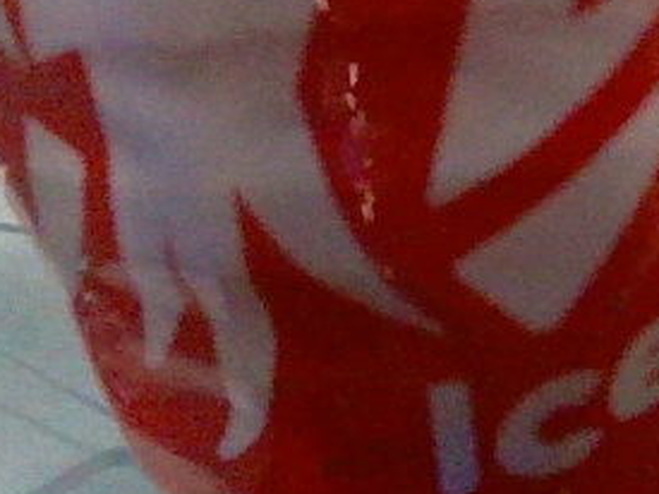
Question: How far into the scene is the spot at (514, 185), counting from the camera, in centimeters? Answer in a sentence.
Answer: In this image, the depth of the spot at (514, 185) is roughly 4.9 centimeters.

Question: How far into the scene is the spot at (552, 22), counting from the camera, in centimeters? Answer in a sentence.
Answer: In this image, the depth of the spot at (552, 22) is roughly 4.6 centimeters.

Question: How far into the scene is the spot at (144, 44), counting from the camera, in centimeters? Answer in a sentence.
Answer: In this image, the depth of the spot at (144, 44) is roughly 5.1 centimeters.

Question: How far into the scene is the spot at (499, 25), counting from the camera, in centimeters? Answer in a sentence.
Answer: In this image, the depth of the spot at (499, 25) is roughly 4.6 centimeters.

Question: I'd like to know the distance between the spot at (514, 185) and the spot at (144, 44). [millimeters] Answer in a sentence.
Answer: The segment joining the spot at (514, 185) and the spot at (144, 44) has a length of 21 millimeters.

